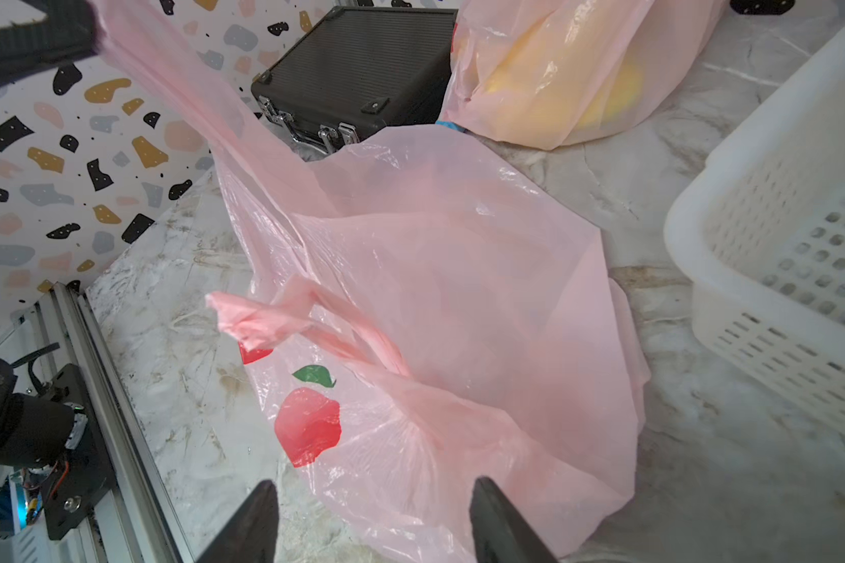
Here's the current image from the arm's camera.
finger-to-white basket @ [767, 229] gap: 29.6 centimeters
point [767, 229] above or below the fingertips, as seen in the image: above
